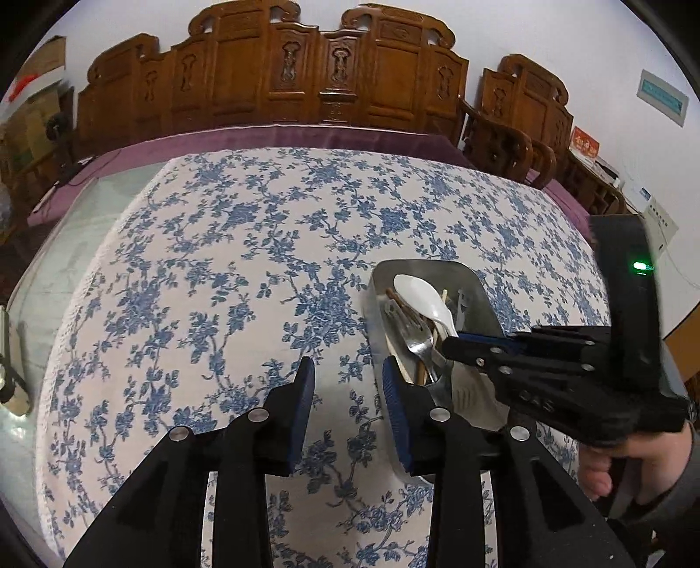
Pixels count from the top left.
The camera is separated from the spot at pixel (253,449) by seven centimetres.
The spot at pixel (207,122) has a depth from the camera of ninety-one centimetres.
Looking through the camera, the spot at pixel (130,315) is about twenty-four centimetres away.
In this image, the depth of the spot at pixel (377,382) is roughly twenty-four centimetres.
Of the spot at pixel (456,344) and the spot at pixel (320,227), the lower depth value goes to the spot at pixel (456,344).
